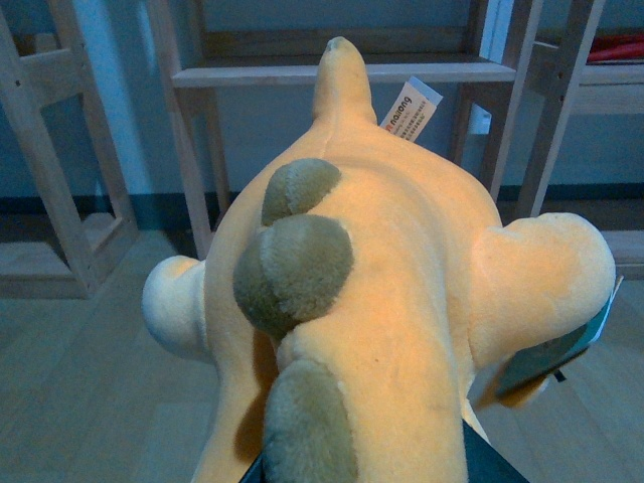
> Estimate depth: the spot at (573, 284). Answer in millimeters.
126 mm
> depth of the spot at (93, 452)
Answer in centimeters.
62.9 cm
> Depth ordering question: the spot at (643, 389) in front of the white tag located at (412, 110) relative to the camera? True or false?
False
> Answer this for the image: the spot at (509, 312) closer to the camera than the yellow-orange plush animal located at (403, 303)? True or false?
False
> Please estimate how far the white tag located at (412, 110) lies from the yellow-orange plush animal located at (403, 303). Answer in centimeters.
15.3 cm
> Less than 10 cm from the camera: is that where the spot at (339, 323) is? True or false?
True
